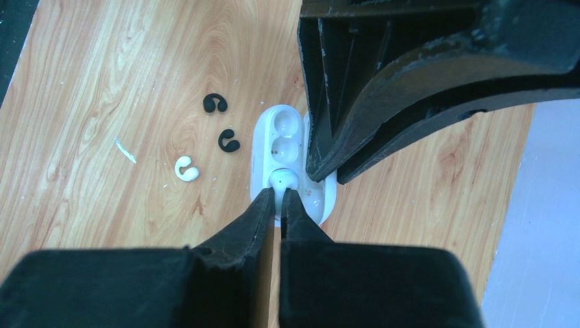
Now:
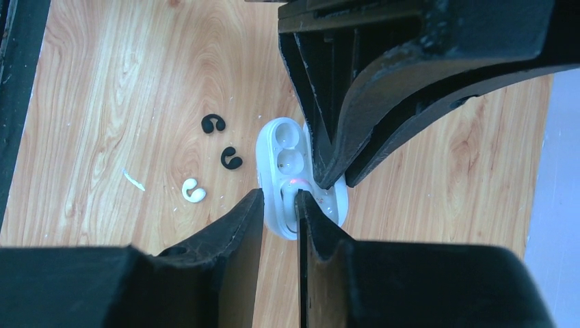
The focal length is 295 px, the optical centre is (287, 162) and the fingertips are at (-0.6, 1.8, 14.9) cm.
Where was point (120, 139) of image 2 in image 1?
[116, 106]
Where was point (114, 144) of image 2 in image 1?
[109, 110]
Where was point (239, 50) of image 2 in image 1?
[250, 33]
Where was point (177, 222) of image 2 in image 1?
[165, 199]
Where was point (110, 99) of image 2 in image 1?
[110, 63]
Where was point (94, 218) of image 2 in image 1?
[78, 185]
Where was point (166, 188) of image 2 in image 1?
[158, 163]
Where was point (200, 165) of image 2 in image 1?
[196, 143]
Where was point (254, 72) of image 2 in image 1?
[262, 57]
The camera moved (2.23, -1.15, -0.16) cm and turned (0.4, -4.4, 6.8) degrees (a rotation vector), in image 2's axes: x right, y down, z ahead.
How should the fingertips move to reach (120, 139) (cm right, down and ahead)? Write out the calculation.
Match in image 1: (116, 106)
Lens distortion: small
Corrected for the turn = (116, 106) rotated by (-0.4, 4.4, -6.8) degrees = (140, 129)
Parallax in x = 140 - 120 = 20 px
Pixels from centre = 140 - 287 = -147 px
Depth = (focal length · move right - pixels from centre · move ahead) / parallax = (295 · 2.23 - (-147) · (-0.16)) / 20 = (657.85 - 23.52) / 20 = 634.33 / 20 = 31.7 cm
Right of the camera ≈ -18.1 cm
Down from the camera ≈ -2.5 cm
Offset = (right, down, depth) - fingertips = (-18.1, -2.5, 31.7) - (-0.6, 1.8, 14.9) = (-17.5, -4.3, 16.8) cm
Between the fingers? no
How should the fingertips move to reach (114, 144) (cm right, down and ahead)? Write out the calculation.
Match in image 1: (109, 110)
Lens distortion: small
Corrected for the turn = (109, 110) rotated by (-0.4, 4.4, -6.8) degrees = (134, 133)
Parallax in x = 134 - 114 = 20 px
Pixels from centre = 134 - 287 = -153 px
Depth = (focal length · move right - pixels from centre · move ahead) / parallax = (295 · 2.23 - (-153) · (-0.16)) / 20 = (657.85 - 24.48) / 20 = 633.37 / 20 = 31.7 cm
Right of the camera ≈ -18.8 cm
Down from the camera ≈ -1.9 cm
Offset = (right, down, depth) - fingertips = (-18.8, -1.9, 31.7) - (-0.6, 1.8, 14.9) = (-18.2, -3.7, 16.8) cm
Between the fingers? no
